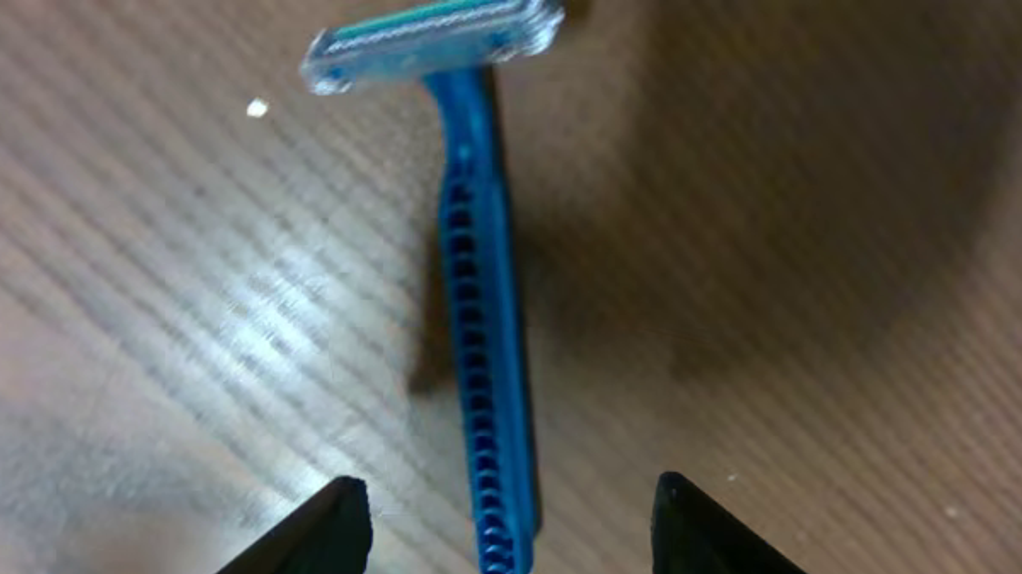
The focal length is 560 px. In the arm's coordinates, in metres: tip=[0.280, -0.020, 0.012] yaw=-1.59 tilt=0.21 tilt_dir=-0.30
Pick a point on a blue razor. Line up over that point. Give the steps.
Blue razor: pixel (433, 43)
Spot straight below the gripper: (486, 448)
Error right in the image ≈ -0.009 m
Error up in the image ≈ 0.076 m
Image right, in the arm's axes = (cos(yaw), sin(yaw)) = (cos(-1.59), sin(-1.59)) = (-0.019, -1.000)
Image up, in the arm's axes = (-sin(yaw), cos(yaw)) = (1.000, -0.019)
Move = error right × image right + error up × image up = -0.009 × (-0.019, -1.000) + 0.076 × (1.000, -0.019) = (0.076, 0.008) m
Goal = tip + move = (0.280, -0.020) + (0.076, 0.008) = (0.356, -0.012) m
Length of the move = √(0.076² + 0.008²) = 0.076 m
Lined up before moving (within 0.02 m)? 0.076 ≥ 0.02, so no
